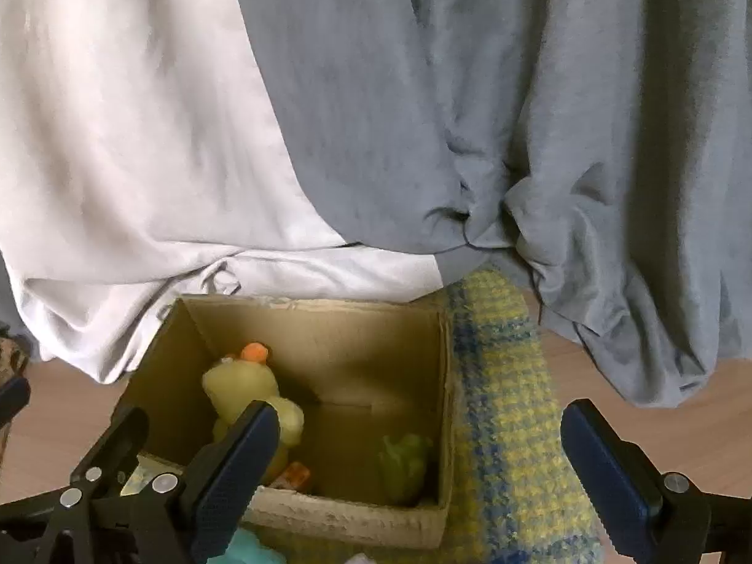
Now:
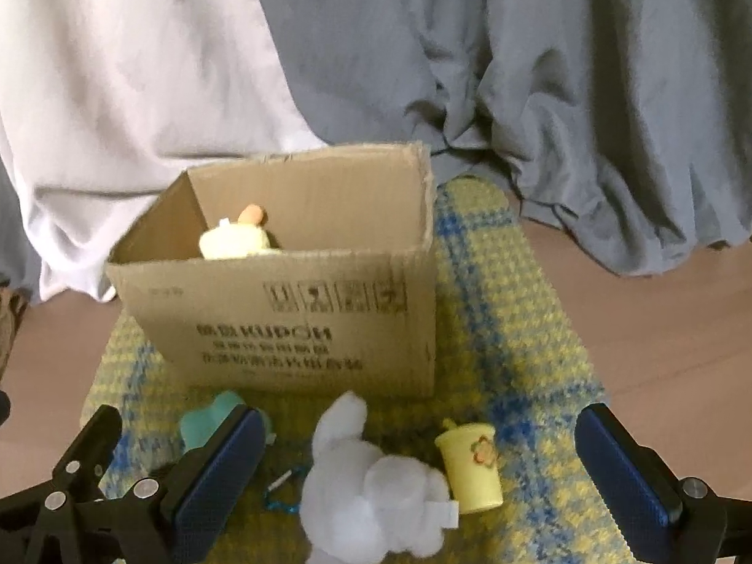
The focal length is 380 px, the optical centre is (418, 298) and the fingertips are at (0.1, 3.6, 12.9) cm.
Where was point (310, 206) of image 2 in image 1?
[318, 350]
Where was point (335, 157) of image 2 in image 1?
[346, 311]
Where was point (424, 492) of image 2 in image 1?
out of view
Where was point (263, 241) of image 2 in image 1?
[269, 382]
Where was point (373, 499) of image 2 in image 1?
out of view
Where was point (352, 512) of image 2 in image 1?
out of view
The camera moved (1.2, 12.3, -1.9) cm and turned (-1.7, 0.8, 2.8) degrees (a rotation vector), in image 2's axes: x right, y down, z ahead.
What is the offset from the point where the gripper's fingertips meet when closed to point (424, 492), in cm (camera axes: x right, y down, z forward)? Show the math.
Match in image 1: out of view, so can't triangulate
Estimated depth ~ 19.4 cm
Right of the camera ~ 0.3 cm
Down from the camera ~ 10.9 cm
From the fingertips = (right, down, depth) - fingertips = (0.3, 10.9, 19.4) - (0.1, 3.6, 12.9) = (0.2, 7.3, 6.5) cm
Would the fingertips close on that exact spot? no
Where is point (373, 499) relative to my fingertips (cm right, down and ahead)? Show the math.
Match in image 1: out of view, so can't triangulate
Estimated depth ~ 19.3 cm
Right of the camera ~ -2.6 cm
Down from the camera ~ 11.4 cm
From the fingertips = (right, down, depth) - fingertips = (-2.6, 11.4, 19.3) - (0.1, 3.6, 12.9) = (-2.7, 7.8, 6.4) cm
Would the fingertips close on that exact spot? no
